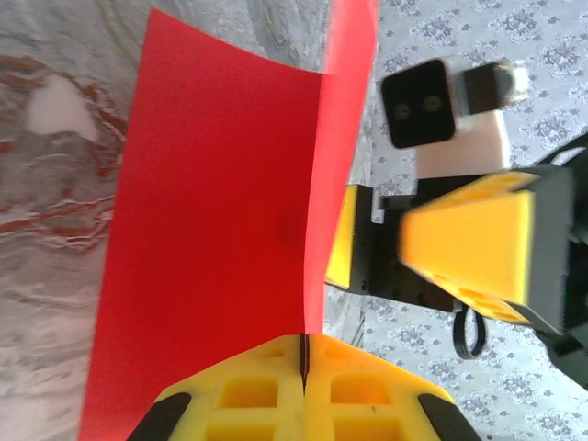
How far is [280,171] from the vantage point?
162mm

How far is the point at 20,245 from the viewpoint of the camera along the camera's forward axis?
0.321ft

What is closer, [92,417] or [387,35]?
[92,417]

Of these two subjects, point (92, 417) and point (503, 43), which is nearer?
point (92, 417)

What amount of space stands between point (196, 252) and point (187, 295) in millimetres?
17

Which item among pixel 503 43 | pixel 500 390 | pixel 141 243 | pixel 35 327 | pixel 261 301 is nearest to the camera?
pixel 35 327

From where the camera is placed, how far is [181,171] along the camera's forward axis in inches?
5.60

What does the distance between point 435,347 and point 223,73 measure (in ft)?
2.17

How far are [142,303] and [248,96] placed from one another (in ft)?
0.31

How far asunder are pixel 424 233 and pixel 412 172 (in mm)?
558

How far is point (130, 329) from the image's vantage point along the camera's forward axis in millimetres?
131

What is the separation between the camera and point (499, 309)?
11.8 cm

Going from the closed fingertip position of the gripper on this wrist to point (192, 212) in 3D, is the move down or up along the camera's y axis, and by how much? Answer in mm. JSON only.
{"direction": "up", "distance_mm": 38}

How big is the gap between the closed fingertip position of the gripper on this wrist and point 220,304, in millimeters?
65

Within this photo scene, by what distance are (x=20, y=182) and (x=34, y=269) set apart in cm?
2.5

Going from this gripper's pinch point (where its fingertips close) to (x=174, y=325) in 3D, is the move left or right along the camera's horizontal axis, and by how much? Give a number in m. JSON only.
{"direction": "left", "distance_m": 0.050}

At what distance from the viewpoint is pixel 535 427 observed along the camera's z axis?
62.3cm

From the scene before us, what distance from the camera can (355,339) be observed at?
64.7cm

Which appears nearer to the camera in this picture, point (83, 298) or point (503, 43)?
point (83, 298)

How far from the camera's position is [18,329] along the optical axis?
0.10 meters

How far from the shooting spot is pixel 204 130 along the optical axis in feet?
0.48

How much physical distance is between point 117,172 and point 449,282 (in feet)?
0.39

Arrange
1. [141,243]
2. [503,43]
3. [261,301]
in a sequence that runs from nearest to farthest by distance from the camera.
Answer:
[141,243] < [261,301] < [503,43]

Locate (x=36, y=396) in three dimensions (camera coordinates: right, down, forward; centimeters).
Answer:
(-7.8, 5.2, 10.6)

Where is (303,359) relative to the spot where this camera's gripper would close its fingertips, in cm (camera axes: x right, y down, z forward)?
(0.0, -0.6, -1.8)

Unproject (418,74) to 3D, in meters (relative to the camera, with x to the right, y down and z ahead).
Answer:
(0.061, -0.074, 0.182)

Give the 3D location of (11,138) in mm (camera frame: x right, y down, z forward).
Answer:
(-75, -22, 93)
